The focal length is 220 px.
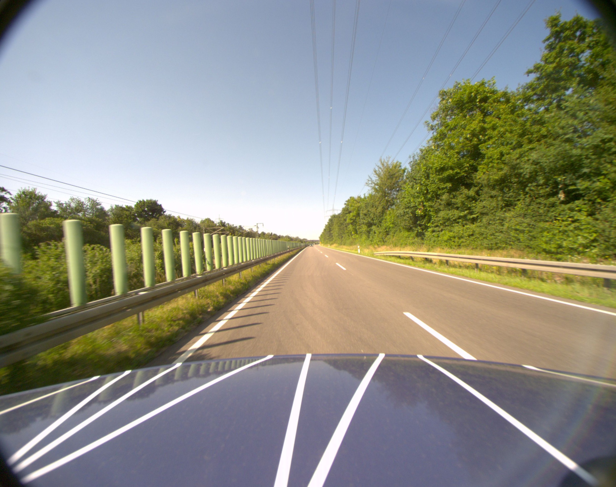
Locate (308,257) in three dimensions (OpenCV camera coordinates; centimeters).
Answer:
(-10, 136, 2560)

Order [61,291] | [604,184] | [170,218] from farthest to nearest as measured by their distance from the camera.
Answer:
[170,218], [604,184], [61,291]

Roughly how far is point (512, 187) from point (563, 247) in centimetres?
392

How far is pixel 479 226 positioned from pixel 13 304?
60.1ft

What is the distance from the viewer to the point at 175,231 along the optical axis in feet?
182

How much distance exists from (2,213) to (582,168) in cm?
5026

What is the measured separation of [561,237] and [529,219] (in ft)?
5.81

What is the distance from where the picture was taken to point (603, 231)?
7.11m

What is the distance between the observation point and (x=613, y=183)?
734cm

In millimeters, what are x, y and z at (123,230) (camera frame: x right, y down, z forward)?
(-36959, -3009, 43136)

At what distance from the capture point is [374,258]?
20.1 metres

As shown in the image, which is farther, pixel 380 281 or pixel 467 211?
pixel 467 211

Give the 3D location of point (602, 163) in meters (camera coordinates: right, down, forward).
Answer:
(10.26, -2.86, 7.57)

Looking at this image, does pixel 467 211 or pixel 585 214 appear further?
pixel 467 211

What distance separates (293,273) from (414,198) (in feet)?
40.9

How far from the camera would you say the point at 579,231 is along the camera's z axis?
27.4ft

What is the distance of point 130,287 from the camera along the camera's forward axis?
263 inches

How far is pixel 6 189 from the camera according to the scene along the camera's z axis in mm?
31606

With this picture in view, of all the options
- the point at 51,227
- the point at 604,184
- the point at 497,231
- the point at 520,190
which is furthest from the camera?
the point at 51,227

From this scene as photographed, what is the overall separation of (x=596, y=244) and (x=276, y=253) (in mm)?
18834

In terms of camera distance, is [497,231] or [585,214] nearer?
[585,214]

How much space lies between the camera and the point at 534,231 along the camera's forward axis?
993 cm

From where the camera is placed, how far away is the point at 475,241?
13.8 meters
